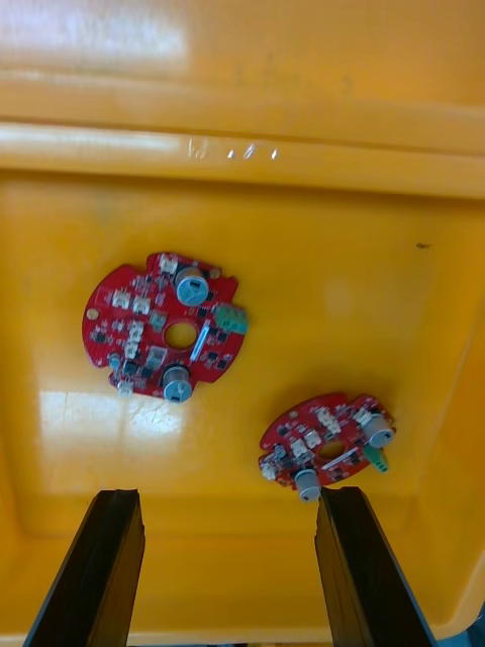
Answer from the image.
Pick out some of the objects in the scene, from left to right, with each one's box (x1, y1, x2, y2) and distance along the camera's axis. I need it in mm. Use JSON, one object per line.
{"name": "yellow plastic bin", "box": [0, 0, 485, 645], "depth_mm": 141}
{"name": "red circuit board", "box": [82, 253, 244, 397], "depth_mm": 217}
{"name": "red circuit board", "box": [259, 392, 395, 489], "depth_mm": 261}

